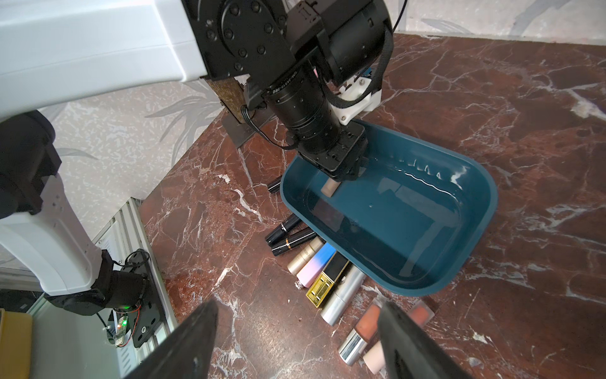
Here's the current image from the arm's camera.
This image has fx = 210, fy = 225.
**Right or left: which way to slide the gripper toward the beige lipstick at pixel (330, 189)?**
right

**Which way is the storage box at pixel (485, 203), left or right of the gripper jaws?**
right

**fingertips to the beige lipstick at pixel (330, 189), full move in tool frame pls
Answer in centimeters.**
5.6 to the right, then 6.8 down, then 25.6 forward

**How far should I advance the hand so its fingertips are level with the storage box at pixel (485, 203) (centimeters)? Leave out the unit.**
13.1

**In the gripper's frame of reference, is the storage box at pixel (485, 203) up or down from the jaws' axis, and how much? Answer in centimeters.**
2.2 down

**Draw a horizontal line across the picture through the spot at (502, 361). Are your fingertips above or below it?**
above

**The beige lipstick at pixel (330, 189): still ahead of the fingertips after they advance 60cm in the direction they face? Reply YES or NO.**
NO

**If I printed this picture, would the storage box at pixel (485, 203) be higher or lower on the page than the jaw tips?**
higher

